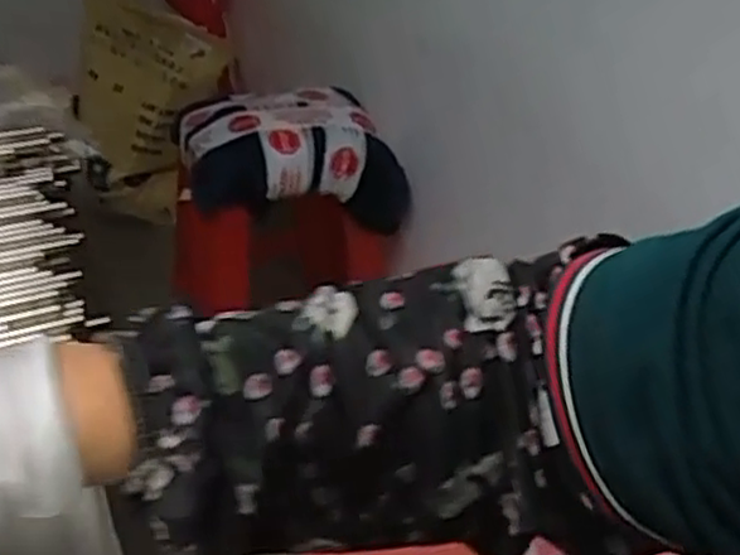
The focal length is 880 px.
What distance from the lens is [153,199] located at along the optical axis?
6.750 ft

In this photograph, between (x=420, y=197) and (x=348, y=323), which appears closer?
(x=348, y=323)

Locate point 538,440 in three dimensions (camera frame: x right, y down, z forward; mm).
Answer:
(57, 56, 301)

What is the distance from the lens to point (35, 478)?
23.9 centimetres

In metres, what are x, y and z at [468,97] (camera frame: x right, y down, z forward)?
(0.127, -0.233, 1.140)

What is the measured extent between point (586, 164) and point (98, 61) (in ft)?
3.420

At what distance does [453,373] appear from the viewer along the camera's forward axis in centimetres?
28.8

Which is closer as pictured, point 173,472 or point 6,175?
point 173,472

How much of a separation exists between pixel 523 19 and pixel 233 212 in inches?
25.68

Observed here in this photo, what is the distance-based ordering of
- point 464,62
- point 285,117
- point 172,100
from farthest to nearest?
point 172,100, point 285,117, point 464,62

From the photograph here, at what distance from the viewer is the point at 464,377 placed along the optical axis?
0.290m

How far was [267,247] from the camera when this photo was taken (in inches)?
57.50

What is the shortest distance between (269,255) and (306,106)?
0.257 m

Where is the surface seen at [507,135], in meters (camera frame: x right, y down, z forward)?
(0.196, -0.203, 1.262)

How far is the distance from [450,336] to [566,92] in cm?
100.3

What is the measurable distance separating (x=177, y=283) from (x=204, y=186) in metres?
0.289

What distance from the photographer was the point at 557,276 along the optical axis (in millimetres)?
302

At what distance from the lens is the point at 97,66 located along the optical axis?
71.81 inches

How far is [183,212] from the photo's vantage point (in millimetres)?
1482

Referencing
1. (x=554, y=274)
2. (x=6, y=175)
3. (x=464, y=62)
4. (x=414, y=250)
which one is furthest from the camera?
(x=414, y=250)

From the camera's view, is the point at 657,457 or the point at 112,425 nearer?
the point at 112,425

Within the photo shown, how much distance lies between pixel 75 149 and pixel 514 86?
637 mm

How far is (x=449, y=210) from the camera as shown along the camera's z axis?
1414mm
